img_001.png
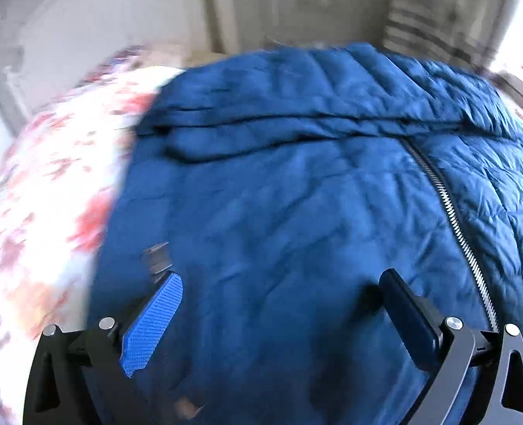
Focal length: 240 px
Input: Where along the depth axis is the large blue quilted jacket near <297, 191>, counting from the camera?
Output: ~15.0cm
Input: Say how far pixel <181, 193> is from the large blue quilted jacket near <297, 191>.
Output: ~8.2cm
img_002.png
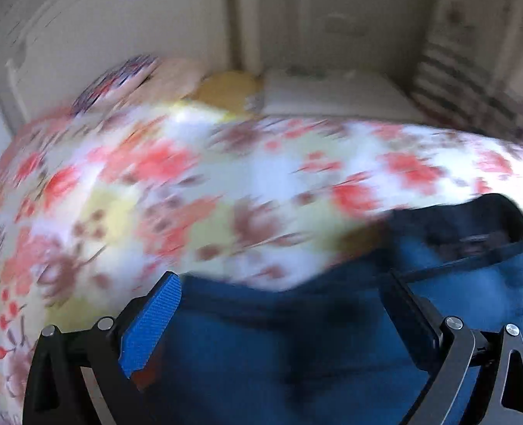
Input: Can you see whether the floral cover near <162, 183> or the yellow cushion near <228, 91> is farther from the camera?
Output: the yellow cushion
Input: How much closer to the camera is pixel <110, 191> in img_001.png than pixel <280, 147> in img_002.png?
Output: 5.2cm
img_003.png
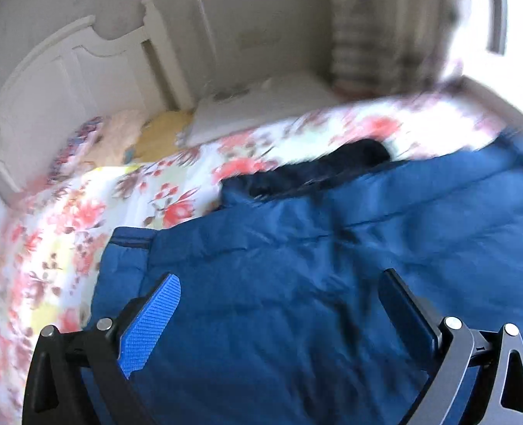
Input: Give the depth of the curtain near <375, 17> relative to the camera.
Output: ~48.1cm
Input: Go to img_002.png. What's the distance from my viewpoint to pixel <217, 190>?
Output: ~23.5cm
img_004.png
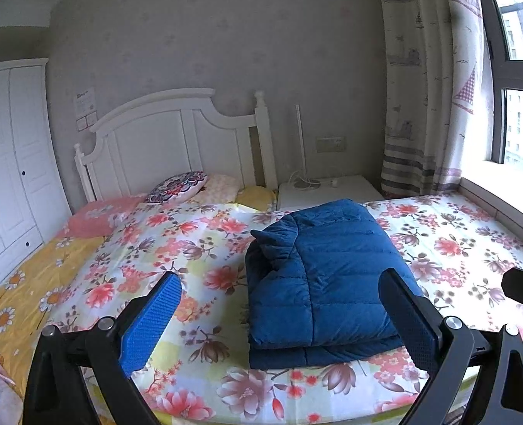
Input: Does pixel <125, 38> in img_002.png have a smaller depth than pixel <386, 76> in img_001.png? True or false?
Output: false
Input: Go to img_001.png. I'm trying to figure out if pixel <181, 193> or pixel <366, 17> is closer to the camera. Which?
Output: pixel <181, 193>
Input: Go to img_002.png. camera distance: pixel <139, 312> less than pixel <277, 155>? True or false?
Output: true
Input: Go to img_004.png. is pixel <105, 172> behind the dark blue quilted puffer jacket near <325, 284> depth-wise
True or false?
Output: true
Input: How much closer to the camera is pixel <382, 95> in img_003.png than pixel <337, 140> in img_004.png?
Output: 64.8cm
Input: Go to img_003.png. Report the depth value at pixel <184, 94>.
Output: ~89.8cm
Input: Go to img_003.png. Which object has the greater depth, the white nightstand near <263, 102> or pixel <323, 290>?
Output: the white nightstand near <263, 102>
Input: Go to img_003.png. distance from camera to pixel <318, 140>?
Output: ~31.4cm
